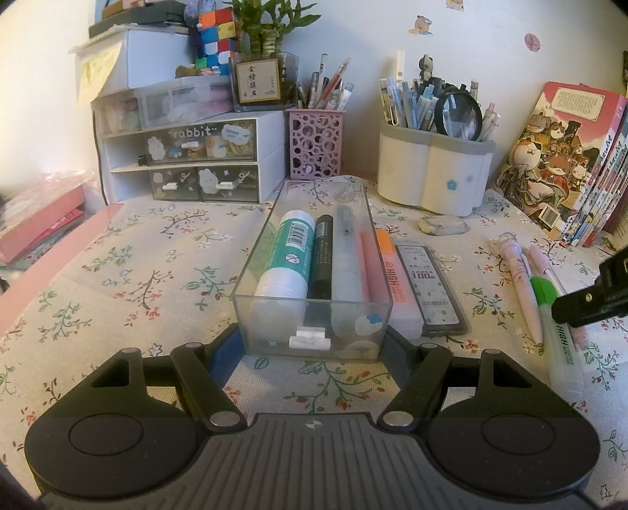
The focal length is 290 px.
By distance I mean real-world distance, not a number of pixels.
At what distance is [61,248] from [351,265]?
1.038 ft

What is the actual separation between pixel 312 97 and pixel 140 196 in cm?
26.1

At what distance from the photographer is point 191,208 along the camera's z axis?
294mm

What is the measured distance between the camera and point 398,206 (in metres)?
0.319

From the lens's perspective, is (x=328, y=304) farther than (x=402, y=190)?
No

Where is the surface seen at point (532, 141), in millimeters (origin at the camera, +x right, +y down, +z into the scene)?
(319, -180, 311)

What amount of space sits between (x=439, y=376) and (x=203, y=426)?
6.5 centimetres

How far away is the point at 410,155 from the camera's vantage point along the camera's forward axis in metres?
0.279

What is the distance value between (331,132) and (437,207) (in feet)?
0.534

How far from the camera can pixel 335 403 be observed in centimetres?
12.8

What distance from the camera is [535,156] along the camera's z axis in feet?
0.985

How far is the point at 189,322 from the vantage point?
16.5 cm

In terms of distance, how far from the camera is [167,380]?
82 mm

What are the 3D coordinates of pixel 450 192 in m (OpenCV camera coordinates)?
(0.143, -0.075, 0.278)

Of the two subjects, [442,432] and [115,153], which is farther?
[115,153]

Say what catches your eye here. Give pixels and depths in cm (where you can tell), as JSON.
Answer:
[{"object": "orange highlighter", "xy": [395, 283]}, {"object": "black pen", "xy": [323, 251], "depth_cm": 18.7}, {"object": "eraser", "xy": [442, 224], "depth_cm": 26.4}, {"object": "clear plastic tray", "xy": [314, 341]}, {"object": "teal glue stick", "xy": [287, 255], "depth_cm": 17.4}, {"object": "lead case", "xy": [432, 290], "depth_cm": 19.6}]

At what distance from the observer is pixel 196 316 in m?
0.170

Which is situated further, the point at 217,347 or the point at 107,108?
the point at 107,108
